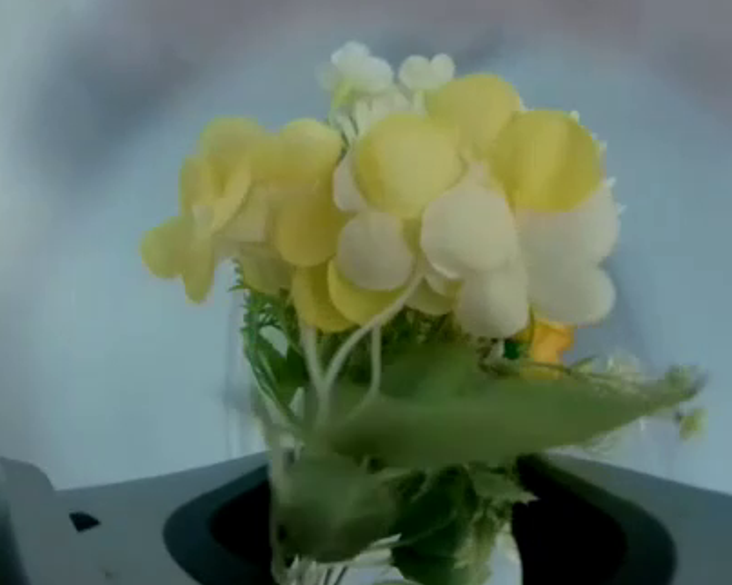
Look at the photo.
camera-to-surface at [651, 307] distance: 128 mm
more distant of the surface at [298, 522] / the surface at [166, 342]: the surface at [166, 342]
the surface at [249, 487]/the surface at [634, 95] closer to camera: the surface at [249, 487]
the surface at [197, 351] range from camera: 192 mm
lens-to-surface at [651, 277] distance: 132 mm
